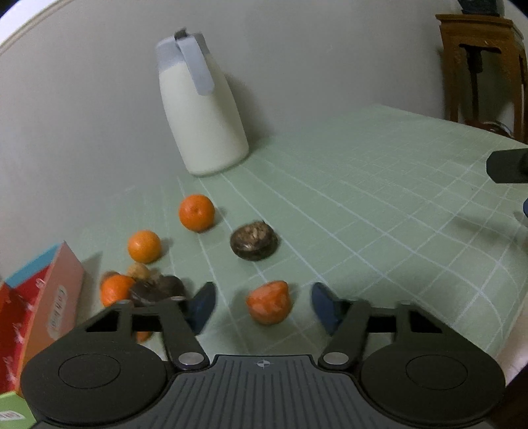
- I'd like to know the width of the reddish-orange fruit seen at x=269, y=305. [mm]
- 31 mm.
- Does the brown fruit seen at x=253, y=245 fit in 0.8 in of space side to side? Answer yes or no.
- No.
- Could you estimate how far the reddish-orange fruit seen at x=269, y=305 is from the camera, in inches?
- 6 in.
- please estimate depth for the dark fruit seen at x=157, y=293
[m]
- 0.18 m.
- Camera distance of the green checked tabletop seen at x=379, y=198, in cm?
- 25 cm.
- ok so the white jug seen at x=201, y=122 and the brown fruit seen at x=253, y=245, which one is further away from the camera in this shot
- The white jug.
